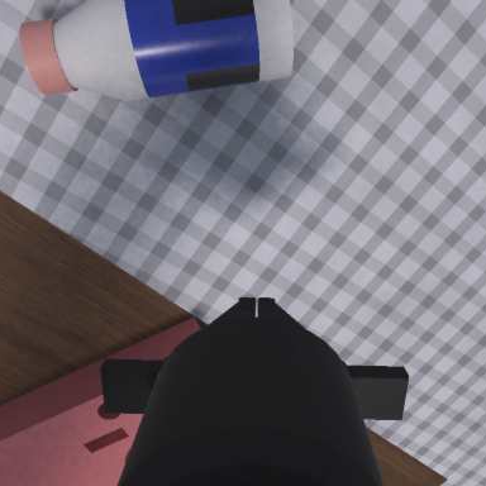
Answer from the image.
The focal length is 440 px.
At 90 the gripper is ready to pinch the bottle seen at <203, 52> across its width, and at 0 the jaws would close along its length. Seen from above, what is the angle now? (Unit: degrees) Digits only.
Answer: 9
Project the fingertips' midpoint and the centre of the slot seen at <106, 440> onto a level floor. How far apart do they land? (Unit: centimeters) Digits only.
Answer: 15.3
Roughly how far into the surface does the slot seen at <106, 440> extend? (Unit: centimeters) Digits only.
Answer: 0.9
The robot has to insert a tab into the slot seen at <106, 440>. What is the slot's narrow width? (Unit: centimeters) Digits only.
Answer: 0.9
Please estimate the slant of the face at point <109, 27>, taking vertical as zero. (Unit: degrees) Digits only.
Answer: 69
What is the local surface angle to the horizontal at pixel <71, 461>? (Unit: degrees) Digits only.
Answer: 0
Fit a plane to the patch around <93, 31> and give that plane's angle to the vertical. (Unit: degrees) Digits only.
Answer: 59
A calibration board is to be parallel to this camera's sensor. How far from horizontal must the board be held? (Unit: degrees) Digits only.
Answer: 26
